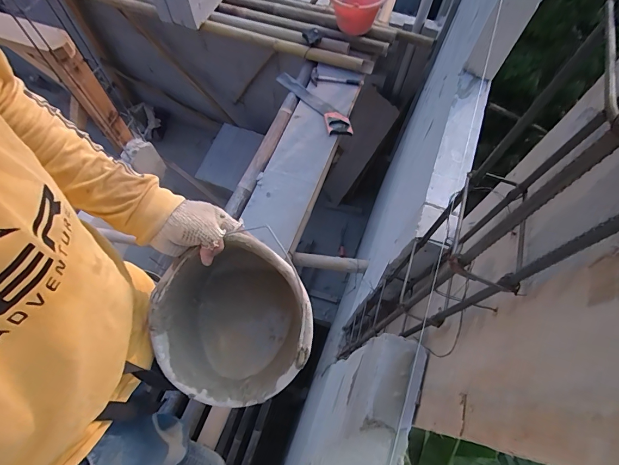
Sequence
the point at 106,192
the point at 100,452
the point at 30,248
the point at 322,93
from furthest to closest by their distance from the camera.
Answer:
1. the point at 322,93
2. the point at 100,452
3. the point at 106,192
4. the point at 30,248

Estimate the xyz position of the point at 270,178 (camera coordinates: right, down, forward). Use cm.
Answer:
(-16.8, -23.1, 151.9)

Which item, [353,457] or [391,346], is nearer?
[353,457]

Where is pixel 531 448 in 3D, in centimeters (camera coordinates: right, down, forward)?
(17.2, 16.7, 27.2)

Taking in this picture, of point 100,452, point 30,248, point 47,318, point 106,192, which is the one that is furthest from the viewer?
point 100,452

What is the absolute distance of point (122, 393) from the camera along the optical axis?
49.7 centimetres

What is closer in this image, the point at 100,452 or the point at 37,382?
the point at 37,382

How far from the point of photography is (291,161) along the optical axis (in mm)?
1572

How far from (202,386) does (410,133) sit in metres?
1.68

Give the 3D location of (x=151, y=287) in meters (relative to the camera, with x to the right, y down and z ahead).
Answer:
(-0.256, 0.089, 0.571)

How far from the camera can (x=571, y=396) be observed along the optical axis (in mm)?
250

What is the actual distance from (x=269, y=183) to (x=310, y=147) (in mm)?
270

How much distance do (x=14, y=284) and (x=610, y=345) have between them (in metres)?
0.41

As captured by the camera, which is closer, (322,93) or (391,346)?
(391,346)

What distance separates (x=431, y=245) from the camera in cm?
67.1

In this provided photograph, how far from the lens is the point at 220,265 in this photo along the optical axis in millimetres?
642

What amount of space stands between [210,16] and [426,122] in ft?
4.07

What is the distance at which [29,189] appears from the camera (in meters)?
0.26

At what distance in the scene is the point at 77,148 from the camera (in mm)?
406

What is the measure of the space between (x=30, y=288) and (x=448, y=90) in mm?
1442

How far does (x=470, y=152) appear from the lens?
737 mm

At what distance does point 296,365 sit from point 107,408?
0.26m

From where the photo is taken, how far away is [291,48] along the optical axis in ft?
5.90
